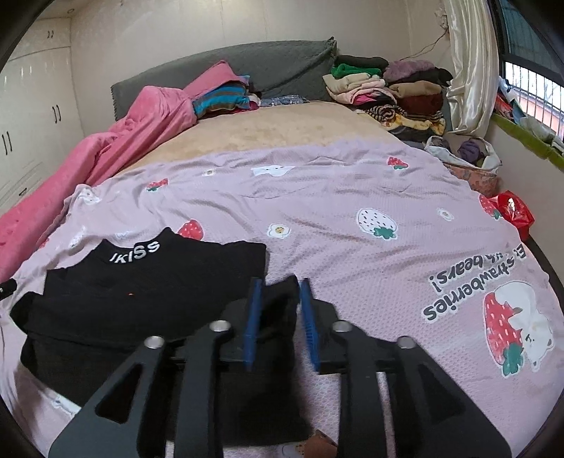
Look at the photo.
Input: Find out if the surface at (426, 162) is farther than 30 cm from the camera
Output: yes
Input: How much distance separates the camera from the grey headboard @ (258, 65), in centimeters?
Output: 142.7 cm
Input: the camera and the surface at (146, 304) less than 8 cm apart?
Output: no
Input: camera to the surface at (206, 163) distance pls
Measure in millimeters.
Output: 525 mm
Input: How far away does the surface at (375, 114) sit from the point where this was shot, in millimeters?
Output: 1192 mm
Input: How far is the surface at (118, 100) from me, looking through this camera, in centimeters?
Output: 139.3 cm
